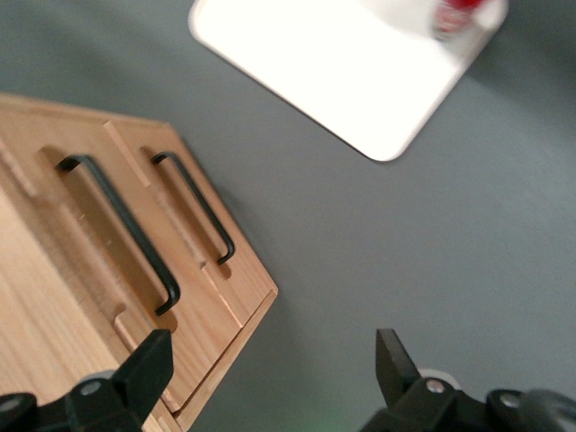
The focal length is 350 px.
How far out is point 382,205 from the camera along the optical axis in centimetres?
53.8

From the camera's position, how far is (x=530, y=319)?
522mm

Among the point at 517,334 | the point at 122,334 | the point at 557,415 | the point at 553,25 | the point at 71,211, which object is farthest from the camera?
the point at 517,334

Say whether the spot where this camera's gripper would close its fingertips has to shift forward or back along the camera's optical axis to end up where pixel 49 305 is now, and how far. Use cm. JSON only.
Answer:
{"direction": "forward", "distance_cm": 11.6}

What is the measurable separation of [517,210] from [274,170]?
36.5cm

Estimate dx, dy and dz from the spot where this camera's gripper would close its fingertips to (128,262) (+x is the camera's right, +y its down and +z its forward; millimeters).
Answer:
(-149, -9, 179)

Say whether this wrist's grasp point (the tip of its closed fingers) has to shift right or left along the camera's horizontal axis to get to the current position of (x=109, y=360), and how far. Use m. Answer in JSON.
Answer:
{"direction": "left", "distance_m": 0.133}

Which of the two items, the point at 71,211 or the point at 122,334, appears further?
the point at 71,211

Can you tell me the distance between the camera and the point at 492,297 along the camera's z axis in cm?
52.9

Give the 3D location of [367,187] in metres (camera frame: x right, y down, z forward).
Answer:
(0.117, -0.045, 0.538)

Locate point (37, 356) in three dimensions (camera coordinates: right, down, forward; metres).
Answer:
(-0.210, 0.116, 0.284)

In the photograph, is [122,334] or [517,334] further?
[517,334]

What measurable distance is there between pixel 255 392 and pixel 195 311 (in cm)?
35.7

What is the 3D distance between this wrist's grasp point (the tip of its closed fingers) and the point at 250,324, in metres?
0.332

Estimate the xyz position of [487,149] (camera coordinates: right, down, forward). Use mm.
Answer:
(278, -95, 491)

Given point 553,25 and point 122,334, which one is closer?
point 122,334

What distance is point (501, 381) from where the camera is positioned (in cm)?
54.9

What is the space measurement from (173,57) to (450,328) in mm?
628

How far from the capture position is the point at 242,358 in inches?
25.41

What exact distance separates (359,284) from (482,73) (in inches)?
14.12

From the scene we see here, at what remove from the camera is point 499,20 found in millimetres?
457

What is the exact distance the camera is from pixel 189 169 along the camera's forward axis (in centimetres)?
54.8

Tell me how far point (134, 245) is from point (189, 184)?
14.6cm

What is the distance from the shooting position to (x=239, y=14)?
52.6cm

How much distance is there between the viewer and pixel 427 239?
533 millimetres

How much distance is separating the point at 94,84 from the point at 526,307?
79.6 centimetres

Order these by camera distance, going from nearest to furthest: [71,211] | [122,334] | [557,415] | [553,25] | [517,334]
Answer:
1. [557,415]
2. [122,334]
3. [71,211]
4. [553,25]
5. [517,334]
